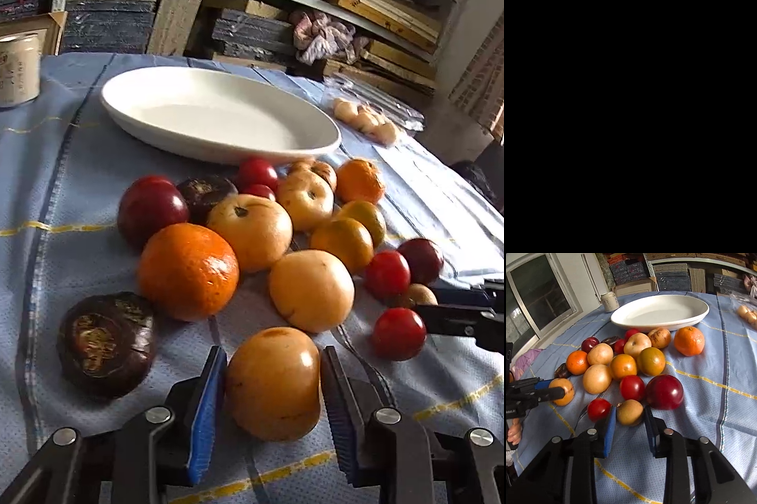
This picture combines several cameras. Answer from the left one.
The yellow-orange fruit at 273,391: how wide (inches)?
~1.3 inches
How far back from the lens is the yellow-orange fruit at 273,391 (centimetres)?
~9.7 centimetres
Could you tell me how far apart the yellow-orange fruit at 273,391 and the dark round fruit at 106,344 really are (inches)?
~2.5 inches
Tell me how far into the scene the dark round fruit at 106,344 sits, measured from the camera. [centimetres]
~10.7 centimetres
